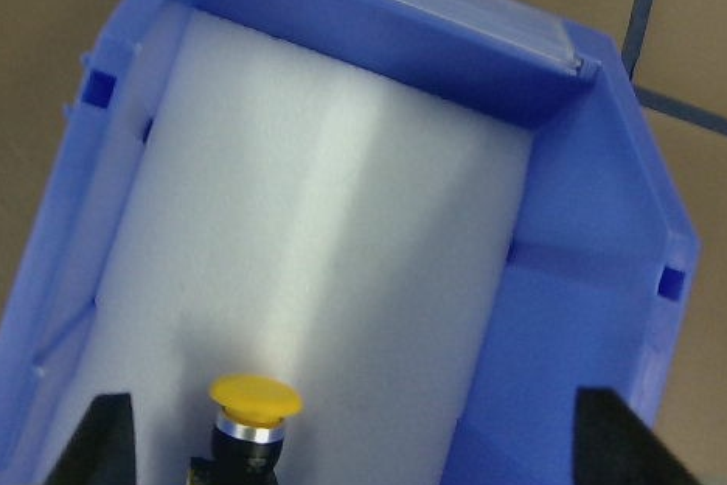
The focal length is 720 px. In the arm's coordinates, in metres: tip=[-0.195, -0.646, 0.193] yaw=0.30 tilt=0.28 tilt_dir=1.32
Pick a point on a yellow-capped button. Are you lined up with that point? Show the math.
Yellow-capped button: pixel (257, 401)
Going straight down, the gripper lands at: (271, 324)
Gap right in the image ≈ -0.009 m
Gap up in the image ≈ -0.026 m
Image right, in the arm's axes = (cos(yaw), sin(yaw)) = (cos(0.30), sin(0.30)) = (0.955, 0.296)
Image up, in the arm's axes = (-sin(yaw), cos(yaw)) = (-0.296, 0.955)
Move = gap right × image right + gap up × image up = -0.009 × (0.955, 0.296) + (-0.026) × (-0.296, 0.955) = (-0.001, -0.027) m
Goal = tip + move = (-0.195, -0.646) + (-0.001, -0.027) = (-0.196, -0.673) m
Distance to move = √((-0.001)² + (-0.027)²) = 0.027 m
Lined up (within 0.02 m)? 0.027 ≥ 0.02, so no
